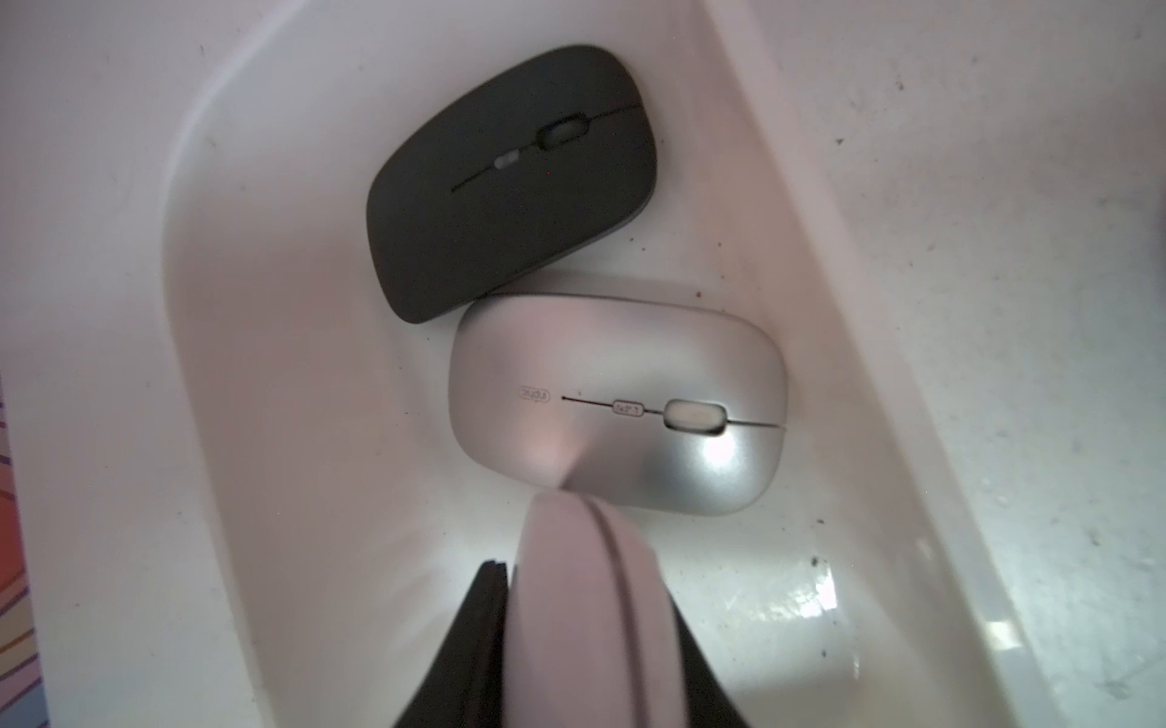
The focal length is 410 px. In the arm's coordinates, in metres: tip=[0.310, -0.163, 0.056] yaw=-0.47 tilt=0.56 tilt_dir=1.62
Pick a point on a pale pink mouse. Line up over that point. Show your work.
Pale pink mouse: at (569, 618)
Where the gripper would land: (585, 588)
Offset right in the picture ~ 0.004 m
Offset up in the picture ~ 0.006 m, after correcting for the viewing angle (in raw pixels, the point is below the landing spot)
Picture right, in the arm's axes = (cos(yaw), sin(yaw)) = (cos(-0.47), sin(-0.47)) = (0.892, -0.453)
Picture up, in the arm's axes = (-sin(yaw), cos(yaw)) = (0.453, 0.892)
Move = offset right * picture right + offset up * picture up = 0.004 * (0.892, -0.453) + 0.006 * (0.453, 0.892) = (0.006, 0.004) m
Target = tip + move = (0.310, -0.163) + (0.006, 0.004) = (0.316, -0.159) m
Length of the move = sqrt(0.006**2 + 0.004**2) = 0.007 m
Lined up already (within 0.02 m)? 0.007 < 0.02, so yes
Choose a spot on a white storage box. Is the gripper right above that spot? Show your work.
White storage box: at (207, 263)
Where the gripper would land: (585, 588)
Offset right in the picture ~ -0.119 m
Offset up in the picture ~ 0.078 m
Picture right, in the arm's axes = (cos(yaw), sin(yaw)) = (cos(-0.47), sin(-0.47)) = (0.892, -0.453)
Picture up, in the arm's axes = (-sin(yaw), cos(yaw)) = (0.453, 0.892)
Move = offset right * picture right + offset up * picture up = -0.119 * (0.892, -0.453) + 0.078 * (0.453, 0.892) = (-0.071, 0.123) m
Target = tip + move = (0.310, -0.163) + (-0.071, 0.123) = (0.239, -0.040) m
Length of the move = sqrt((-0.071)**2 + 0.123**2) = 0.142 m
Lined up (within 0.02 m)? 0.142 >= 0.02, so no
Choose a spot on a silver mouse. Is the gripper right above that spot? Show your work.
Silver mouse: at (618, 402)
Where the gripper would land: (585, 588)
Offset right in the picture ~ 0.003 m
Offset up in the picture ~ 0.038 m
Picture right, in the arm's axes = (cos(yaw), sin(yaw)) = (cos(-0.47), sin(-0.47)) = (0.892, -0.453)
Picture up, in the arm's axes = (-sin(yaw), cos(yaw)) = (0.453, 0.892)
Move = offset right * picture right + offset up * picture up = 0.003 * (0.892, -0.453) + 0.038 * (0.453, 0.892) = (0.020, 0.033) m
Target = tip + move = (0.310, -0.163) + (0.020, 0.033) = (0.330, -0.130) m
Length of the move = sqrt(0.020**2 + 0.033**2) = 0.039 m
Lined up (within 0.02 m)? 0.039 >= 0.02, so no
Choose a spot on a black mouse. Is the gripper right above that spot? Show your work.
Black mouse: at (510, 183)
Where the gripper would land: (585, 588)
Offset right in the picture ~ -0.030 m
Offset up in the picture ~ 0.101 m
Picture right, in the arm's axes = (cos(yaw), sin(yaw)) = (cos(-0.47), sin(-0.47)) = (0.892, -0.453)
Picture up, in the arm's axes = (-sin(yaw), cos(yaw)) = (0.453, 0.892)
Move = offset right * picture right + offset up * picture up = -0.030 * (0.892, -0.453) + 0.101 * (0.453, 0.892) = (0.019, 0.104) m
Target = tip + move = (0.310, -0.163) + (0.019, 0.104) = (0.329, -0.059) m
Length of the move = sqrt(0.019**2 + 0.104**2) = 0.106 m
Lined up (within 0.02 m)? 0.106 >= 0.02, so no
